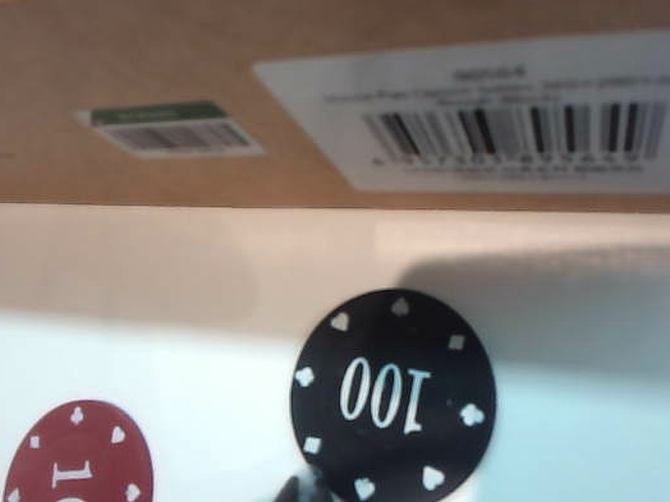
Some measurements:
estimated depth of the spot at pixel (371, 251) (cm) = 11.7
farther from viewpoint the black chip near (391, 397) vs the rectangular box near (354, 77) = black chip
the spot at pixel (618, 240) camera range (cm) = 9.9
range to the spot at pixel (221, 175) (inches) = 4.5
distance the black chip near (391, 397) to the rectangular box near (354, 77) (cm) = 6.0
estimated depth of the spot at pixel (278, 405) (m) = 0.116
